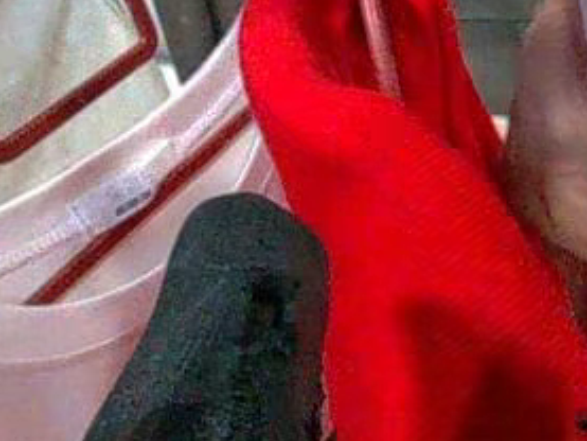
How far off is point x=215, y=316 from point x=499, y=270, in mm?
112 mm

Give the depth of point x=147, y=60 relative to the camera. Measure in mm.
318 mm

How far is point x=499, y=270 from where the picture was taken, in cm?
17.4 cm

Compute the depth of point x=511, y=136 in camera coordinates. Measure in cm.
30.0 cm

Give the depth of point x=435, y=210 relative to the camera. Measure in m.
0.173 m

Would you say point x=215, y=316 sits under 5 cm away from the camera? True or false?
false

